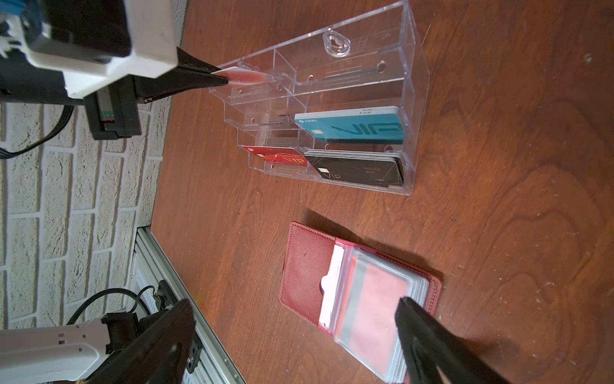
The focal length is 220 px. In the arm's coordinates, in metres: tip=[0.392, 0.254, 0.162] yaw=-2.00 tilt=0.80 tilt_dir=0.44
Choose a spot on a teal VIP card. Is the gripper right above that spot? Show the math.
Teal VIP card: pixel (352, 128)
Where the gripper would land: (387, 243)
Offset right in the image ~ -0.013 m
Offset up in the image ~ 0.098 m
Image right, in the arm's axes = (cos(yaw), sin(yaw)) = (cos(-2.00), sin(-2.00)) = (-0.416, -0.909)
Image up, in the arm's axes = (-sin(yaw), cos(yaw)) = (0.909, -0.416)
Move = offset right * image right + offset up * image up = -0.013 * (-0.416, -0.909) + 0.098 * (0.909, -0.416) = (0.094, -0.029) m
New position = tip + move = (0.392, 0.254) + (0.094, -0.029) = (0.486, 0.225) m
Length of the move = sqrt(0.094**2 + (-0.029)**2) = 0.098 m
Lined up (within 0.02 m)? 0.098 >= 0.02, so no
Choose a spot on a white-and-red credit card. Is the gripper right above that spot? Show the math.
White-and-red credit card: pixel (245, 77)
Where the gripper would land: (387, 243)
Offset right in the image ~ -0.105 m
Offset up in the image ~ 0.152 m
Image right, in the arm's axes = (cos(yaw), sin(yaw)) = (cos(-2.00), sin(-2.00)) = (-0.416, -0.909)
Image up, in the arm's axes = (-sin(yaw), cos(yaw)) = (0.909, -0.416)
Move = offset right * image right + offset up * image up = -0.105 * (-0.416, -0.909) + 0.152 * (0.909, -0.416) = (0.182, 0.032) m
New position = tip + move = (0.392, 0.254) + (0.182, 0.032) = (0.574, 0.286) m
Length of the move = sqrt(0.182**2 + 0.032**2) = 0.185 m
Lined up (within 0.02 m)? 0.185 >= 0.02, so no
